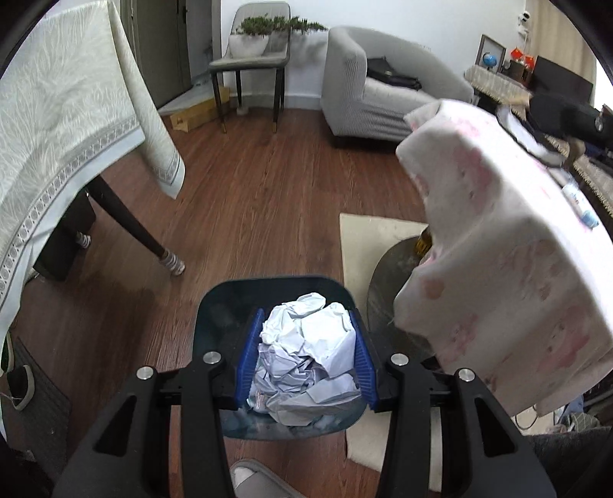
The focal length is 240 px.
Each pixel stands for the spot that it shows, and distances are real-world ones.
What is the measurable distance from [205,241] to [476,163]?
0.736m

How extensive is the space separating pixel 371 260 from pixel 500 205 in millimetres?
588

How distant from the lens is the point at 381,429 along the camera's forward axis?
1.357 ft

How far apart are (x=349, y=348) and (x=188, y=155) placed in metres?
1.240

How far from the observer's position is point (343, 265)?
2.282 feet

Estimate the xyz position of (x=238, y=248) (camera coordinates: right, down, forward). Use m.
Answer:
(-0.203, -0.018, 0.710)

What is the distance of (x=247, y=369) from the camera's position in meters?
0.077

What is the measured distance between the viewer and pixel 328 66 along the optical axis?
900 millimetres

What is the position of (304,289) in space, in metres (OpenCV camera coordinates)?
(0.000, 0.054, 0.362)

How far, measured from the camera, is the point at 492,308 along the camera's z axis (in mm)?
163

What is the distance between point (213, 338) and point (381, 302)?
0.347 m

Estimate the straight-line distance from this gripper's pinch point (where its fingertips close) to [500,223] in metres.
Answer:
0.159

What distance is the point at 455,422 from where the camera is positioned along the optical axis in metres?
0.046

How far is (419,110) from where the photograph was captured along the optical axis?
299mm

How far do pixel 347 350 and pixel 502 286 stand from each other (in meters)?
0.163

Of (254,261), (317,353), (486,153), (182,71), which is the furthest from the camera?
(182,71)

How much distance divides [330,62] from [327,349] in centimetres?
123.5

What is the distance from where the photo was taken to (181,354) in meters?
0.506

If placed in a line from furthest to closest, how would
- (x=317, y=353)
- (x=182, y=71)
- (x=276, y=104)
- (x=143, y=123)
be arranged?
(x=182, y=71)
(x=276, y=104)
(x=143, y=123)
(x=317, y=353)

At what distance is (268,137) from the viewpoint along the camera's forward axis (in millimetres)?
1147

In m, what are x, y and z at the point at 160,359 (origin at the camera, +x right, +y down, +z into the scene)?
(-0.376, 0.276, 0.487)

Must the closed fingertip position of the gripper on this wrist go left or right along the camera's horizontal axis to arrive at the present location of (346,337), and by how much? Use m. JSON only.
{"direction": "right", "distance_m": 0.018}

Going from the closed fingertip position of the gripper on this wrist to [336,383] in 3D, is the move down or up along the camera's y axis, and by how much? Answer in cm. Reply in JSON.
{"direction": "down", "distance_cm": 2.1}

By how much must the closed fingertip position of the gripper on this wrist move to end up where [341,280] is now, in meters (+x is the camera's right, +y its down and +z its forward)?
(0.106, 0.043, 0.534)

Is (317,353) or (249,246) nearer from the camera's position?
(317,353)

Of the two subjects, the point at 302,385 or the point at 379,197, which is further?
the point at 379,197

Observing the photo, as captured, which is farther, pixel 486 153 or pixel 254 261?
pixel 254 261
